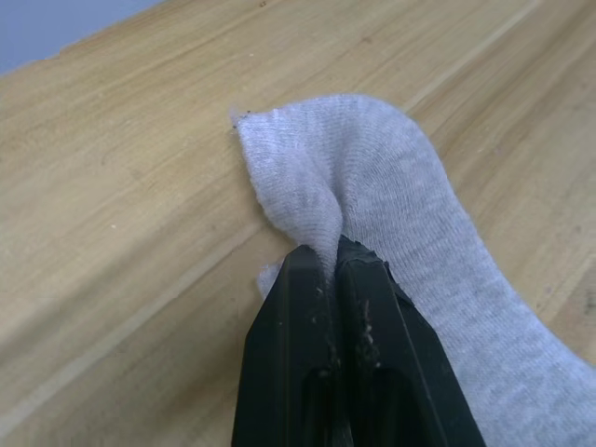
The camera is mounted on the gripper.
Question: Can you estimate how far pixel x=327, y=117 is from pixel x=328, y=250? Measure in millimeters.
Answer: 42 millimeters

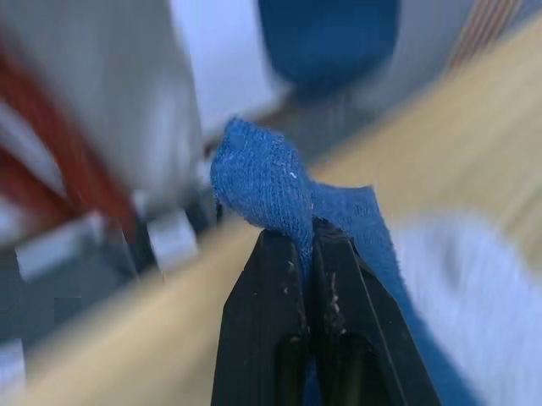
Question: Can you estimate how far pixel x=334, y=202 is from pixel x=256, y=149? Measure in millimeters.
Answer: 44 millimeters

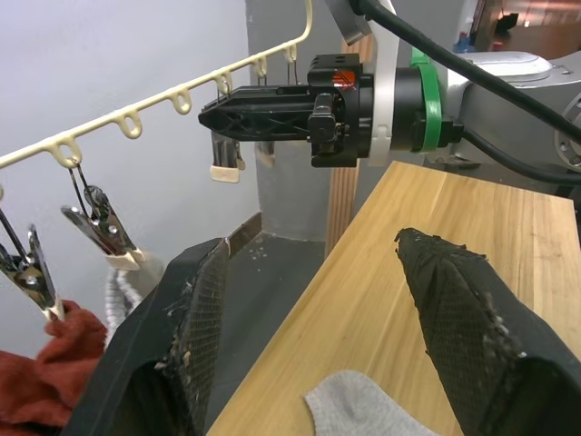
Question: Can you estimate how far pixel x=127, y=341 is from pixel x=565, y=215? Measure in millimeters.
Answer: 619 millimeters

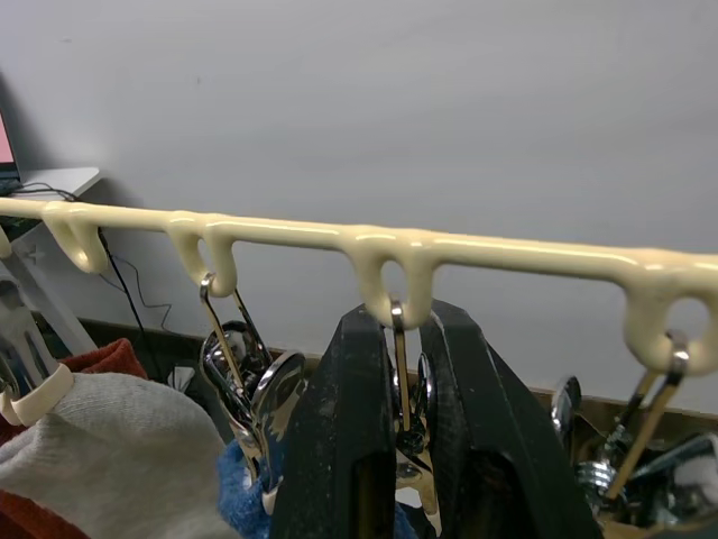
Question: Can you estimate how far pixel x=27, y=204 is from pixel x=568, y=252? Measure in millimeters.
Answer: 135 millimeters

